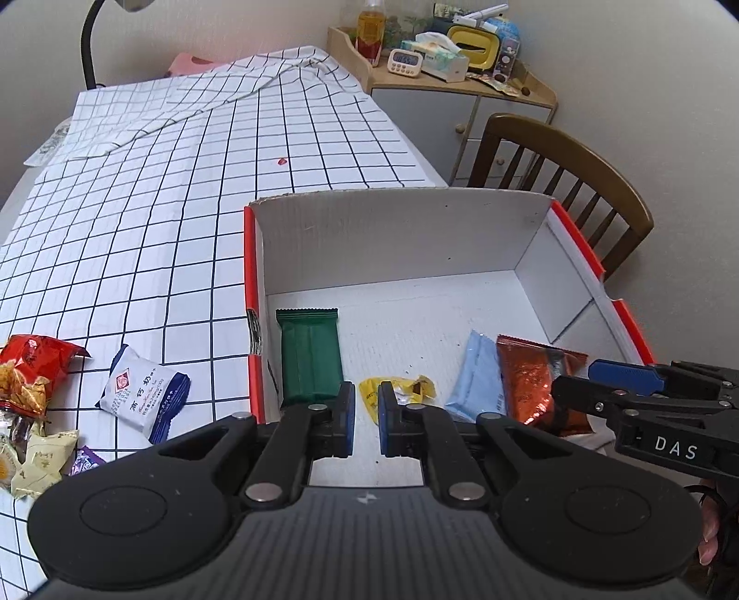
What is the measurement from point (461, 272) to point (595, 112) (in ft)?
2.570

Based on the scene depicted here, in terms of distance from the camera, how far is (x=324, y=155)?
18.30 inches

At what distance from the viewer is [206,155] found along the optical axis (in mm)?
446

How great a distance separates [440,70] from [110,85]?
0.887 m

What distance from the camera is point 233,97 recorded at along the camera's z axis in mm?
571

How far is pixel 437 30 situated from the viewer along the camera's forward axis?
70.4cm

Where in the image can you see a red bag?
[33,364]

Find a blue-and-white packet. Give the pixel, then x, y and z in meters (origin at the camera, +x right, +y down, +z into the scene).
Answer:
[143,397], at (-0.177, 0.071, 0.227)

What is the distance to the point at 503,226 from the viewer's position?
308mm

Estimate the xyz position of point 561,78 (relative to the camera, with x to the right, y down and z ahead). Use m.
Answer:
(0.573, -0.672, 0.724)

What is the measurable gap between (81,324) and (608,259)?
3.129ft

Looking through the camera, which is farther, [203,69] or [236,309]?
[203,69]

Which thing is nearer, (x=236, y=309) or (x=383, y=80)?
(x=236, y=309)

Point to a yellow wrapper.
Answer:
(402, 387)

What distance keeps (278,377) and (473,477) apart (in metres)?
0.218

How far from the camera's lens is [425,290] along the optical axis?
0.337 metres

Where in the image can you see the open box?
(397, 230)

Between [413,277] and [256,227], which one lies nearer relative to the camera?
[256,227]

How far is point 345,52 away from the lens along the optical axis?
660 millimetres

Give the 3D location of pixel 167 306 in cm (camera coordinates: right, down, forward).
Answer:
(-19.1, -0.1, 29.5)

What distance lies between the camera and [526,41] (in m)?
0.767
